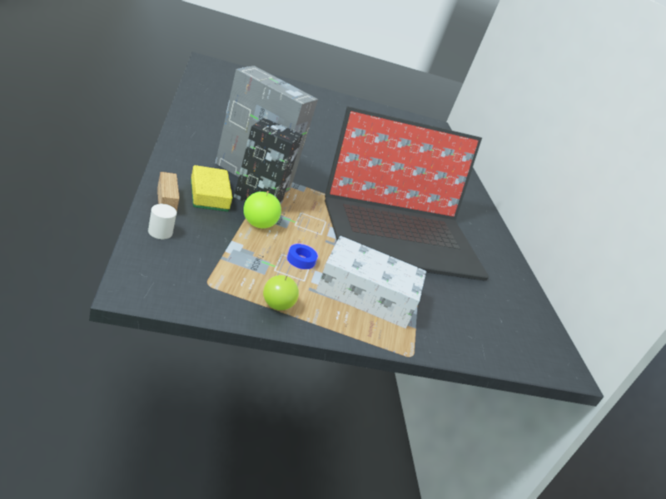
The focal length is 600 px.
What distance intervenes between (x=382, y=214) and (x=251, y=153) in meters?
0.347

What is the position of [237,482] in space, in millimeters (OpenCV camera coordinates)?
(-252, 617, 1581)

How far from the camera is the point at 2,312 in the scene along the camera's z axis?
1.805m

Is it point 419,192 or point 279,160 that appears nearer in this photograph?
point 279,160

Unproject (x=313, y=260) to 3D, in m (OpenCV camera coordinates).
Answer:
(-0.037, 0.021, 1.134)

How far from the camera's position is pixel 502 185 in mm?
1638

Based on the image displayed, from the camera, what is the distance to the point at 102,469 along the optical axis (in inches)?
58.99

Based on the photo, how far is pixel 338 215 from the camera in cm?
131.7

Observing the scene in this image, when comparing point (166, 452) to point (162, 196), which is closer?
point (162, 196)

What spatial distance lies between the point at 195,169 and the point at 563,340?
0.829 m

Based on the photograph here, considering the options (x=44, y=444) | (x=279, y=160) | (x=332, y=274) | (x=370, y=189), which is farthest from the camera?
(x=44, y=444)

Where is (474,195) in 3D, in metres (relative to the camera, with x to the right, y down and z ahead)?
(0.396, -0.152, 1.670)

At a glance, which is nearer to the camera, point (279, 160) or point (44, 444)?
point (279, 160)

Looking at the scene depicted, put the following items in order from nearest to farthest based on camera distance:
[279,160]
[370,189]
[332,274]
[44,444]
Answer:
[332,274] < [279,160] < [370,189] < [44,444]

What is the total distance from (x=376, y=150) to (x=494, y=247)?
37.4 centimetres

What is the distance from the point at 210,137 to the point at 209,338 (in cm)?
67.2

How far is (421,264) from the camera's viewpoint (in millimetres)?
1257

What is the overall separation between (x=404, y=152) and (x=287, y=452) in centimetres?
91.5

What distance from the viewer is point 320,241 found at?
123.2 cm

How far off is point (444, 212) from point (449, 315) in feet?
1.235

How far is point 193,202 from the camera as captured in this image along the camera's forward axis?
119.7 centimetres

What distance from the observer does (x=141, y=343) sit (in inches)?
73.59

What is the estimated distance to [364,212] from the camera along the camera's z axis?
1363 mm
